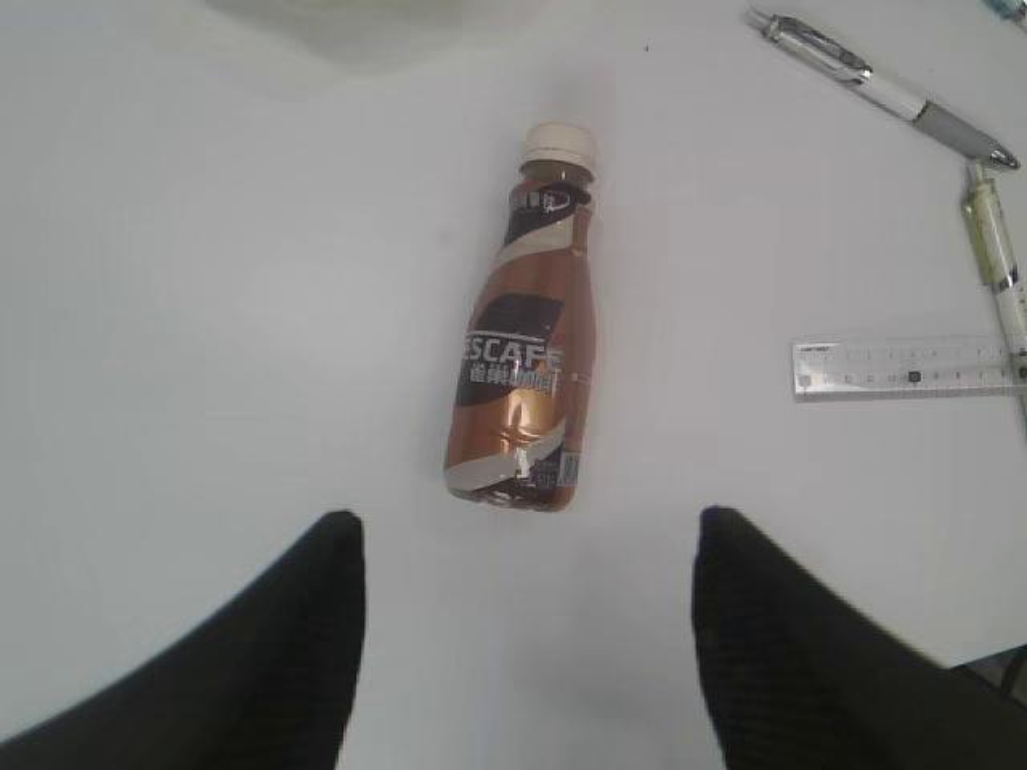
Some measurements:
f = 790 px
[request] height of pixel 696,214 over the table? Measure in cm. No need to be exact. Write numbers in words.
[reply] Zero centimetres
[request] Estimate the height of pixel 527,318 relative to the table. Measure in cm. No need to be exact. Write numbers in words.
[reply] Six centimetres
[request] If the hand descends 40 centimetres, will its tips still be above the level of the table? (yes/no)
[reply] No
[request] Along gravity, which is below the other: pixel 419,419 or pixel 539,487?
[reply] Pixel 419,419
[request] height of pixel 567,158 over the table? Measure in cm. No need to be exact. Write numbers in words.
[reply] Four centimetres
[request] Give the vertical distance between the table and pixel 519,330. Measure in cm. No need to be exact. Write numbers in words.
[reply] Six centimetres
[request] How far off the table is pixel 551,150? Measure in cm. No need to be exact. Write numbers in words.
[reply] Four centimetres
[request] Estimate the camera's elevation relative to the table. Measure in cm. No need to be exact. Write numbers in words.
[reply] Thirty-seven centimetres
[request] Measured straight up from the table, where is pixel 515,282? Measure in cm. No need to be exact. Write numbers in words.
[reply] Five centimetres
